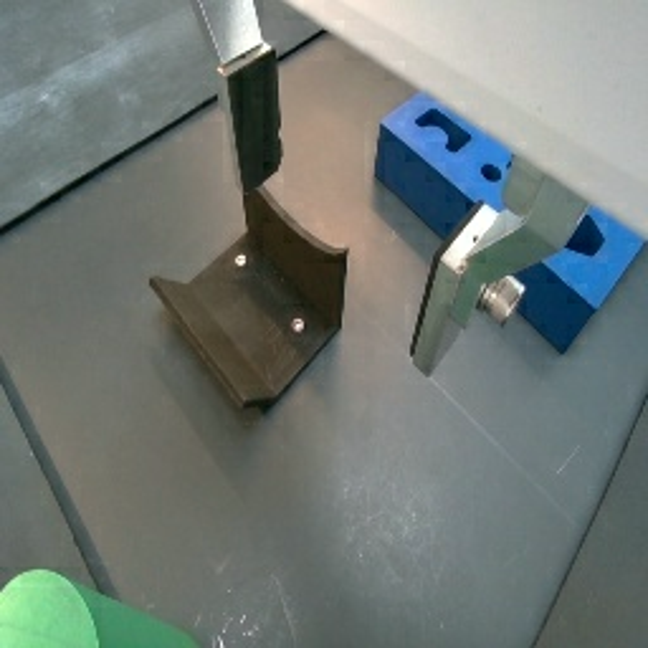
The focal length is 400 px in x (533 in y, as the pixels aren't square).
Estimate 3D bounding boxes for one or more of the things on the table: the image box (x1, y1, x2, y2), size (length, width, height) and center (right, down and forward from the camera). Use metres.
1. black plastic bracket: [149, 190, 347, 408], [0.118, 0.106, 0.060], [-0.062, -0.017, 0.321] m

